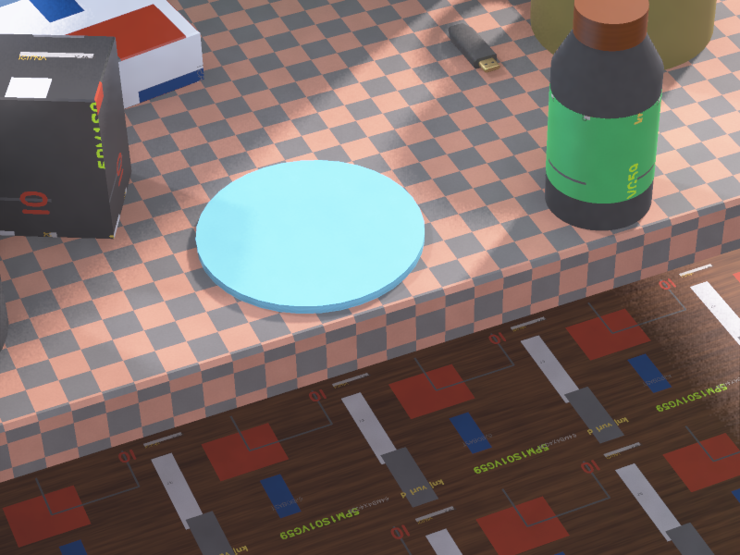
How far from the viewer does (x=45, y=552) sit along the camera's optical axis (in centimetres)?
155.0

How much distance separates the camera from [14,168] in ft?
2.763

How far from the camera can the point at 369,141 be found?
0.913 m

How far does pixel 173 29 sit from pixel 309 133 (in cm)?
8.2

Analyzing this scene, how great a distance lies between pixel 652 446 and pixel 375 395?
231mm

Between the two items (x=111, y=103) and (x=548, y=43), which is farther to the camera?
(x=548, y=43)

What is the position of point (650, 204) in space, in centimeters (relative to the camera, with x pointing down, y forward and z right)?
(-3.1, 87.4, 12.1)

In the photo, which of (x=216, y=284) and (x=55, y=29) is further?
(x=55, y=29)

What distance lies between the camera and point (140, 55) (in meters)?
0.922

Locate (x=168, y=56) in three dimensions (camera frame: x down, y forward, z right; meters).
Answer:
(-0.102, 0.932, -0.093)

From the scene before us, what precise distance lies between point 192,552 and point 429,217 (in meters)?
0.733

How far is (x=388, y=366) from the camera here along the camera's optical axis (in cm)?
169.8

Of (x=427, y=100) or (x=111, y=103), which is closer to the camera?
(x=111, y=103)

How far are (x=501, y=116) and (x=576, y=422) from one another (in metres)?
0.752

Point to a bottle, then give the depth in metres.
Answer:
[603,117], 0.823 metres

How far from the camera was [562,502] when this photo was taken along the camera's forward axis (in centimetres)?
157.8

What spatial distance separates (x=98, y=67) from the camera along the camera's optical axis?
83.3 cm

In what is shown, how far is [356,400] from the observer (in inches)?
65.70
